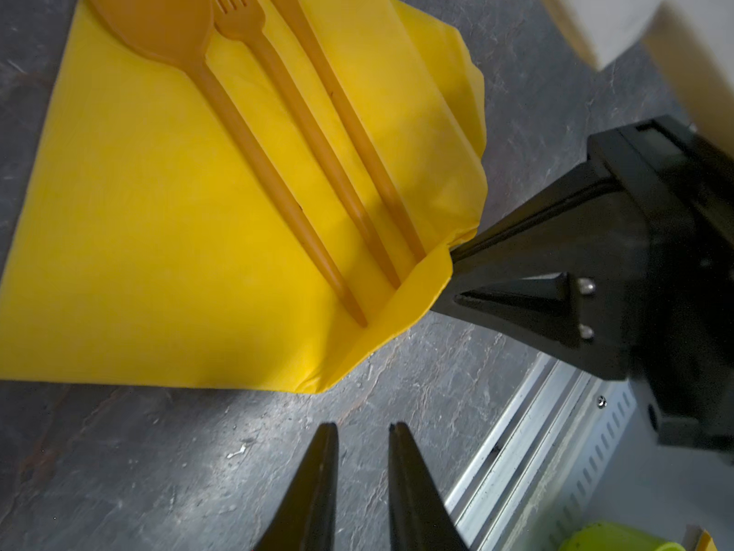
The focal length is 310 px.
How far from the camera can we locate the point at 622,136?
0.118 m

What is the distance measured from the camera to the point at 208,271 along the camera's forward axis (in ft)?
0.424

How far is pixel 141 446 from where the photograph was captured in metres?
0.122

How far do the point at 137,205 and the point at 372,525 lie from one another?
0.185 meters

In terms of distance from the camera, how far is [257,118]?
13.6 cm

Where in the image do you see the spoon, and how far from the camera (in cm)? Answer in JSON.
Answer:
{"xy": [164, 29], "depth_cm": 11.3}

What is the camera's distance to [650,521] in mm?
301

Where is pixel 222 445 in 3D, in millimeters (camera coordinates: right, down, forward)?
(-63, 69, 136)

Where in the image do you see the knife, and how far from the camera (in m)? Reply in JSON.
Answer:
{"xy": [345, 114], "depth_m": 0.155}

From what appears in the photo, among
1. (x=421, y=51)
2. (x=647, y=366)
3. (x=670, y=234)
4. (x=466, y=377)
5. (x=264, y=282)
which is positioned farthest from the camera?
(x=466, y=377)

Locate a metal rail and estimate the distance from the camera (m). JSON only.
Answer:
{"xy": [531, 430], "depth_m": 0.228}

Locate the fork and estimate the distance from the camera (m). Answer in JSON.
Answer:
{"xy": [244, 23], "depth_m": 0.131}

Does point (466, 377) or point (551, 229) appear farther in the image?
point (466, 377)

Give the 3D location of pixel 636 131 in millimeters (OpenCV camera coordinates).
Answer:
(103, -51, 117)

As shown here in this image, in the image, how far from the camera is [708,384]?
0.280 feet

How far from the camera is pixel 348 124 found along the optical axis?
156 mm

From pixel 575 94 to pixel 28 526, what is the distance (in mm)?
388

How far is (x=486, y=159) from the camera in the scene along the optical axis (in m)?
0.204

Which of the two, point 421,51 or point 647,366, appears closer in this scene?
point 647,366

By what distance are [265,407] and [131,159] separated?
11.2 cm

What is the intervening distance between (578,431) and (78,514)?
12.14 inches
